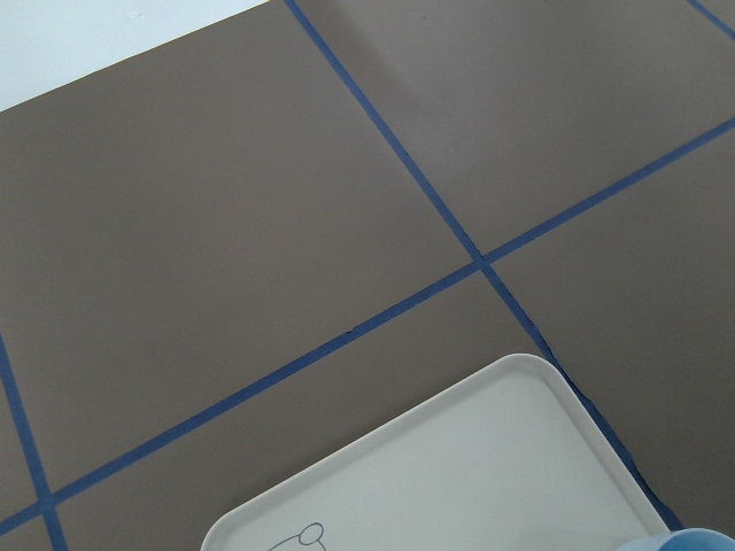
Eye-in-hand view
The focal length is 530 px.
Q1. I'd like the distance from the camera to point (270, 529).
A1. 394 millimetres

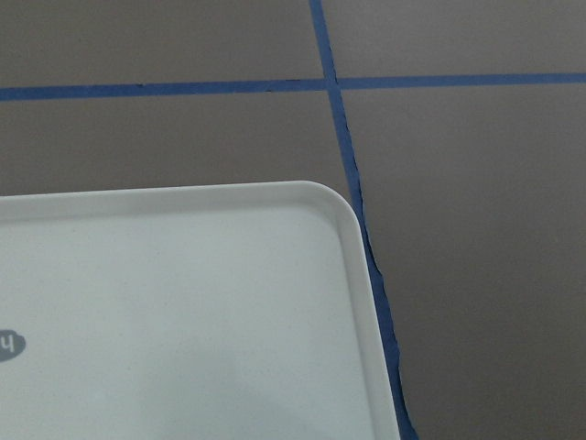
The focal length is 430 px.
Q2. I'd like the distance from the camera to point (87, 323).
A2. 232 millimetres

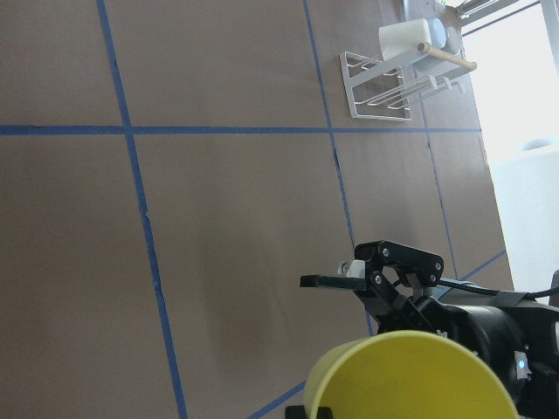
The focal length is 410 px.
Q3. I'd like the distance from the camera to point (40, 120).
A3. 420 millimetres

